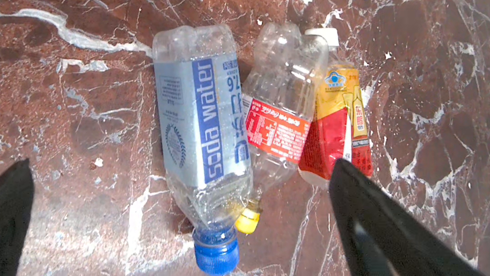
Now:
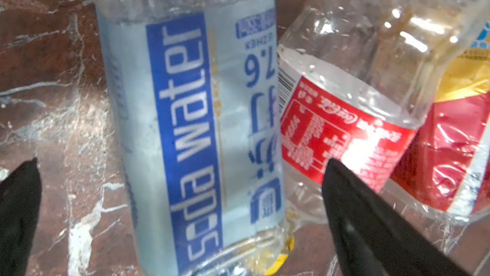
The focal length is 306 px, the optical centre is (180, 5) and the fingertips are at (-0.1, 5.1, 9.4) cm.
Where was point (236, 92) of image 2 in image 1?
[225, 95]
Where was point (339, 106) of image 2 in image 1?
[270, 109]
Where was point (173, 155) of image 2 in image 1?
[202, 118]
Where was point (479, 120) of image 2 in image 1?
[343, 123]
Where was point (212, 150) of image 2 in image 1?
[217, 119]
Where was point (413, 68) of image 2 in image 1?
[299, 88]
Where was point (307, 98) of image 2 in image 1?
[256, 108]
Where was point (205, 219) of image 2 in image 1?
[215, 154]
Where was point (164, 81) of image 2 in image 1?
[198, 84]
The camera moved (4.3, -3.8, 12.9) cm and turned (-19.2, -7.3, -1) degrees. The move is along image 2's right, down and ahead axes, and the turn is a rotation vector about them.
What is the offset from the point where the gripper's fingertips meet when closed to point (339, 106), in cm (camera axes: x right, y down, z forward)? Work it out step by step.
Match in image 1: (270, 109)
Lens distortion: small
Corrected for the turn = (270, 109) rotated by (19.2, 7.3, 1) degrees = (307, 7)
Parallax in y = 7 − 106 = -99 px
Pixels from centre = 7 − 5 = 2 px
Depth = (focal length × move down − pixels from centre × move ahead) / parallax = (306 × (-3.8) − 2 × 12.9) / (-99) = (-1162.8 − 25.8) / (-99) = -1188.6 / (-99) = 12.0 cm
Right of the camera ≈ 6.2 cm
Down from the camera ≈ 3.7 cm
Offset = (right, down, depth) − fingertips = (6.2, 3.7, 12.0) − (-0.1, 5.1, 9.4) = (6.3, -1.4, 2.6) cm
Between the fingers? no
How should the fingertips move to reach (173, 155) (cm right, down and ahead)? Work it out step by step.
Match in image 1: (202, 118)
Lens distortion: small
Corrected for the turn = (202, 118) rotated by (19.2, 7.3, 1) degrees = (238, 12)
Parallax in y = 12 − 155 = -143 px
Pixels from centre = 12 − 5 = 7 px
Depth = (focal length × move down − pixels from centre × move ahead) / parallax = (306 × (-3.8) − 7 × 12.9) / (-143) = (-1162.8 − 90.3) / (-143) = -1253.1 / (-143) = 8.8 cm
Right of the camera ≈ -0.2 cm
Down from the camera ≈ 4.0 cm
Offset = (right, down, depth) − fingertips = (-0.2, 4.0, 8.8) − (-0.1, 5.1, 9.4) = (-0.1, -1.1, -0.6) cm
Between the fingers? maybe
